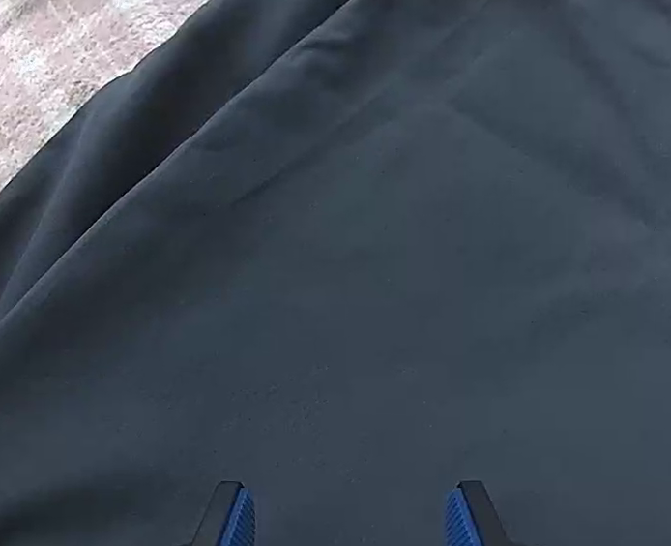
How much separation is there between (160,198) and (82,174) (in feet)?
0.105

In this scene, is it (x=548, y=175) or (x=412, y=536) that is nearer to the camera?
(x=412, y=536)

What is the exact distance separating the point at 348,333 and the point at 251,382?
3.0cm

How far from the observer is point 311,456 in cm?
15.0

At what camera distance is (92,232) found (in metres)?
0.174

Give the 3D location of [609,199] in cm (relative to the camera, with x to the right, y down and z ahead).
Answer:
(8.6, -2.5, 17.1)

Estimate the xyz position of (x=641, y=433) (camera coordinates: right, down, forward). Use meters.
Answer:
(0.087, 0.044, 0.147)

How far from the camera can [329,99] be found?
7.36 inches

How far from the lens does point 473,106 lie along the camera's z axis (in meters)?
0.184

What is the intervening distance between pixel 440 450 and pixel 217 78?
13.9cm

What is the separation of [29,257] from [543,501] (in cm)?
17.3

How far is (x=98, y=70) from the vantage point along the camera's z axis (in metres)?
0.198

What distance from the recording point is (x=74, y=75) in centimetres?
19.9

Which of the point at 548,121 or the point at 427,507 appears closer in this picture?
the point at 427,507

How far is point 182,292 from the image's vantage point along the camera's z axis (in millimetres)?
167

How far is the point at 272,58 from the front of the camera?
19.5 centimetres

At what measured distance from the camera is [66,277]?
17.0cm

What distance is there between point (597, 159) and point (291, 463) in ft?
0.437

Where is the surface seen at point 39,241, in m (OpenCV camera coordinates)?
(-0.097, -0.012, 0.176)

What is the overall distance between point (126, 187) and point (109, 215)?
0.036ft
